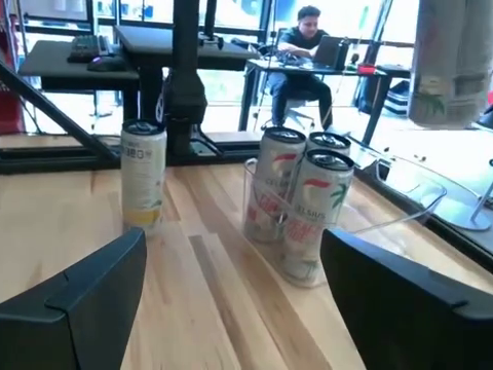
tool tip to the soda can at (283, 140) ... 32.3cm
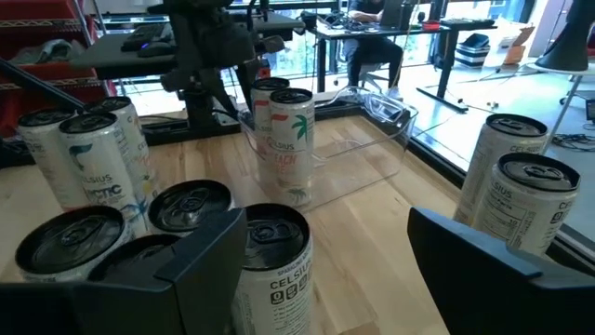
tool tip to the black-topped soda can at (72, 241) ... 16.3cm
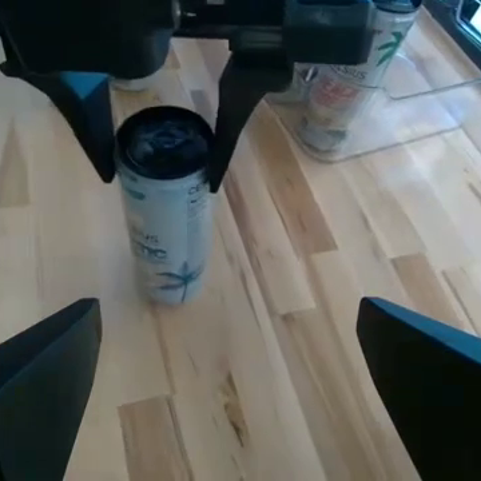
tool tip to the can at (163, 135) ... 14.8cm
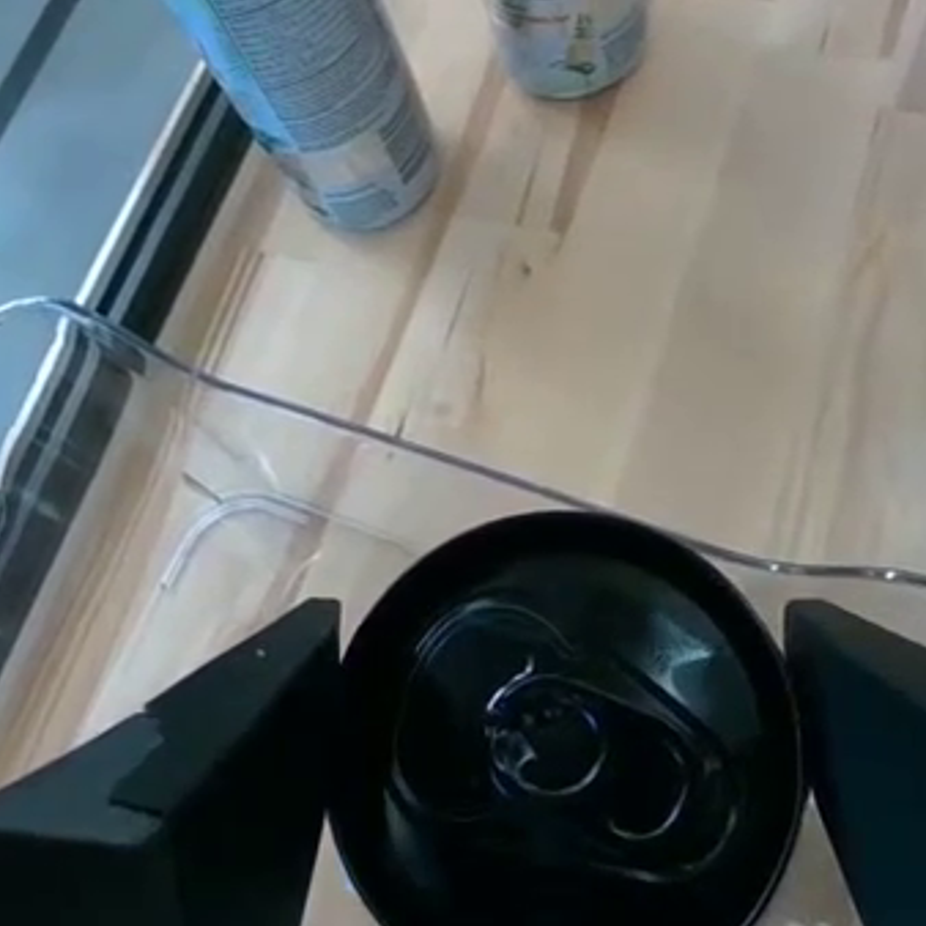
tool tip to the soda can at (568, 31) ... 25.2cm
